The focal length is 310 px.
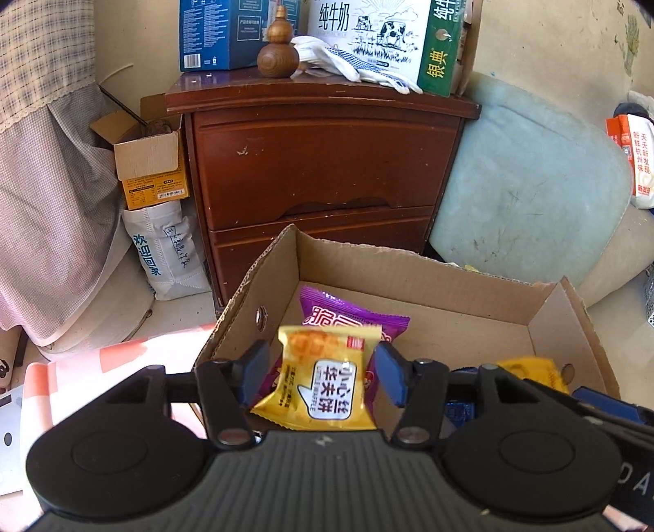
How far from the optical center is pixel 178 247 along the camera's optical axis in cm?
57.6

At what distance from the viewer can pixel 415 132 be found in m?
0.430

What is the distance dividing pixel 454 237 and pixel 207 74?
0.534m

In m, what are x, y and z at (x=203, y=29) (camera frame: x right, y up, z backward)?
(-0.203, 0.418, -0.362)

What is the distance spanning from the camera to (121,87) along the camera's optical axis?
0.510m

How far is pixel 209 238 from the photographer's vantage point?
459mm

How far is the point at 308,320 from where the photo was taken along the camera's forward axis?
22.3cm

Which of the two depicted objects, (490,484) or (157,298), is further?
(157,298)

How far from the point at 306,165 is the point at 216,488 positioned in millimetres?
422

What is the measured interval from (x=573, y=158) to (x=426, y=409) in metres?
0.418

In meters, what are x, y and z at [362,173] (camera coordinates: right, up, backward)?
(0.061, 0.159, -0.458)

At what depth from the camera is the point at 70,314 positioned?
0.419 meters

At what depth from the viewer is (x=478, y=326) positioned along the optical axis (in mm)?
284

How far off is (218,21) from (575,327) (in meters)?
0.627

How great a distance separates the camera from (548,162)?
0.322 m

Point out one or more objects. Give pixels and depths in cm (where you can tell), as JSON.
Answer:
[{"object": "checked tablecloth", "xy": [123, 360], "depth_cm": 22.5}, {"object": "waffle packet", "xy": [323, 389]}, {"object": "cardboard box", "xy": [409, 270], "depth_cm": 27.3}]

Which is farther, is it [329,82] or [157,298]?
[157,298]

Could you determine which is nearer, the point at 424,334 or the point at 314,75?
the point at 424,334
